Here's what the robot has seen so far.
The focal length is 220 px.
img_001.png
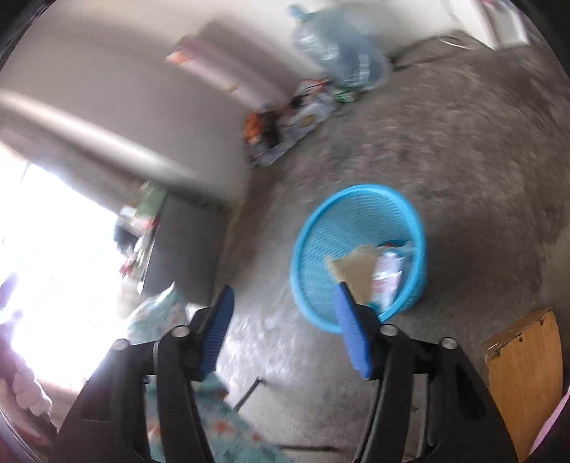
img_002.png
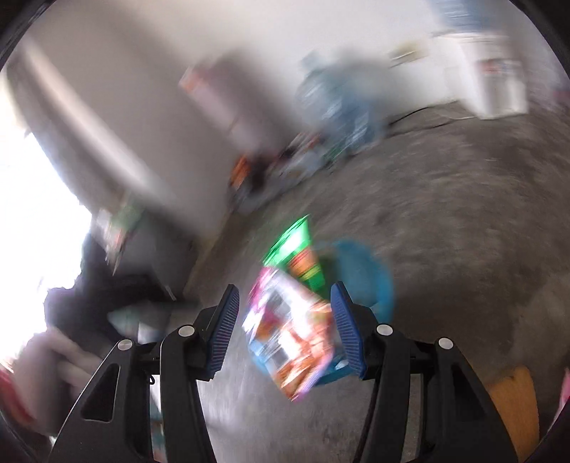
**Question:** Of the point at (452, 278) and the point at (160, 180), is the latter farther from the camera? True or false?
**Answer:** true

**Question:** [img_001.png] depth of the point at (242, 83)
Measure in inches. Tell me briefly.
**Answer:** Around 35.5in.

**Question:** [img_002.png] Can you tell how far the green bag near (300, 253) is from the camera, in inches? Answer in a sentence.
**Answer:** Its depth is about 13.4in.

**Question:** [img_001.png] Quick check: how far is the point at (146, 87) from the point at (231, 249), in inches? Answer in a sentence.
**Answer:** I'd say 44.8in.

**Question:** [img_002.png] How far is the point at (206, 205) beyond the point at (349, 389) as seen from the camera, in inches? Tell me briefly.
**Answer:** by 34.3in

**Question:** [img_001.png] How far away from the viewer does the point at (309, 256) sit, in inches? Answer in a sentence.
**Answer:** The camera is 17.3in from the point at (309, 256).

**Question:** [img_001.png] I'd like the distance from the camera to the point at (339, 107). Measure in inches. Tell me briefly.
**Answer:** 33.6in or so.

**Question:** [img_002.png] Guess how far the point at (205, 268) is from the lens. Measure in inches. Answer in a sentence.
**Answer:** The depth is 44.1in.

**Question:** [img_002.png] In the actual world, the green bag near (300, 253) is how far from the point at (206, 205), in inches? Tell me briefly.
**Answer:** About 41.2in apart.

